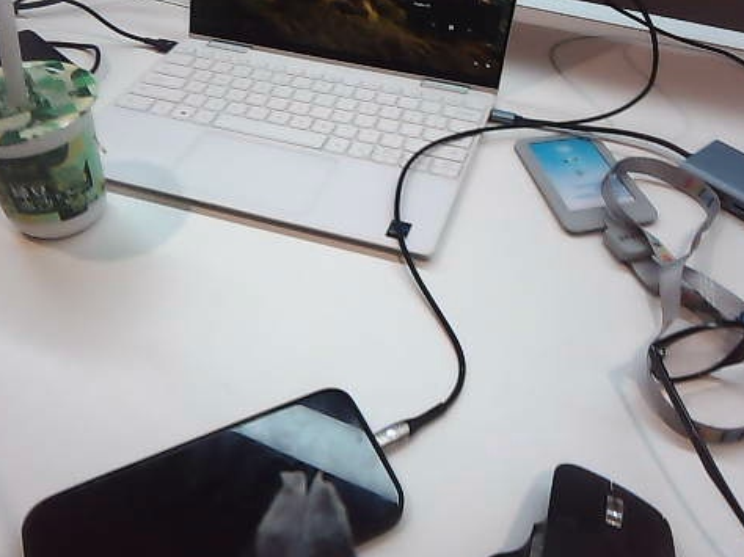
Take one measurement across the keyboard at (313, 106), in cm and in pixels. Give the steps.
True size ≈ 27.5 cm
Endpoints: (143, 76), (452, 131)
Apparent size = sqrt((452 - 143)^2 + (131 - 76)^2) = 314 px
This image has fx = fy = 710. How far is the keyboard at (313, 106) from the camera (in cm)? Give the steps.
Depth = focal length * true size / apparent size = 710 * 27.5 / 314 = 62.2 cm
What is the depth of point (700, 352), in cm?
41.4
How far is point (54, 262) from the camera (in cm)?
46.6
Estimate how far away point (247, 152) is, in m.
0.55
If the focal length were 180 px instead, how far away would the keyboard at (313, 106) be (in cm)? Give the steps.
Depth = focal length * true size / apparent size = 180 * 27.5 / 314 = 15.8 cm
